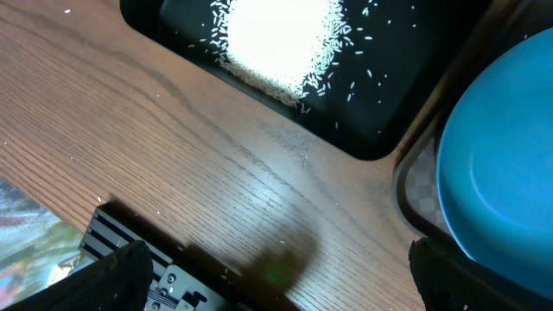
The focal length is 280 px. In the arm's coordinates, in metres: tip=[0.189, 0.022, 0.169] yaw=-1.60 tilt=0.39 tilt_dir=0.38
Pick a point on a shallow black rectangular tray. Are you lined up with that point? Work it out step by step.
Shallow black rectangular tray: pixel (409, 53)
Spot straight below the gripper: (308, 173)
Offset right in the image ~ 0.087 m
Offset up in the image ~ 0.110 m
Image right, in the arm's axes = (cos(yaw), sin(yaw)) = (cos(-1.60), sin(-1.60)) = (-0.029, -1.000)
Image up, in the arm's axes = (-sin(yaw), cos(yaw)) = (1.000, -0.029)
Move = offset right * image right + offset up * image up = 0.087 * (-0.029, -1.000) + 0.110 * (1.000, -0.029) = (0.107, -0.090) m
Target = tip + move = (0.189, 0.022) + (0.107, -0.090) = (0.296, -0.068) m
Length of the move = sqrt(0.107**2 + (-0.090)**2) = 0.140 m
Lined up (within 0.02 m)? 0.140 >= 0.02, so no
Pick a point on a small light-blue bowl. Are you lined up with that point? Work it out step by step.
Small light-blue bowl: pixel (494, 172)
Spot straight below the gripper: (308, 173)
Offset right in the image ~ 0.161 m
Offset up in the image ~ 0.008 m
Image right, in the arm's axes = (cos(yaw), sin(yaw)) = (cos(-1.60), sin(-1.60)) = (-0.029, -1.000)
Image up, in the arm's axes = (-sin(yaw), cos(yaw)) = (1.000, -0.029)
Move = offset right * image right + offset up * image up = 0.161 * (-0.029, -1.000) + 0.008 * (1.000, -0.029) = (0.003, -0.161) m
Target = tip + move = (0.189, 0.022) + (0.003, -0.161) = (0.192, -0.139) m
Length of the move = sqrt(0.003**2 + (-0.161)**2) = 0.161 m
Lined up (within 0.02 m)? 0.161 >= 0.02, so no
